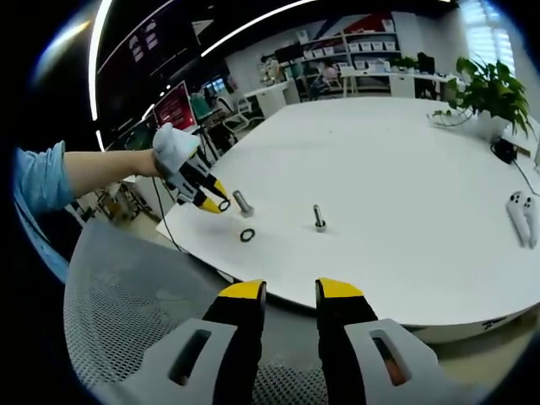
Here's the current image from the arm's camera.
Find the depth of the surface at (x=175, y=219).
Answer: Approximately 21.4 inches
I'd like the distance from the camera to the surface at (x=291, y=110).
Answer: Approximately 42.9 inches
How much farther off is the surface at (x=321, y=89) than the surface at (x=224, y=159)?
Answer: Approximately 117.7 inches
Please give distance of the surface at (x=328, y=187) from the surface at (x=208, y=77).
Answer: Approximately 234.3 inches
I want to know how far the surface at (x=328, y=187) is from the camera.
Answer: Approximately 16.2 inches
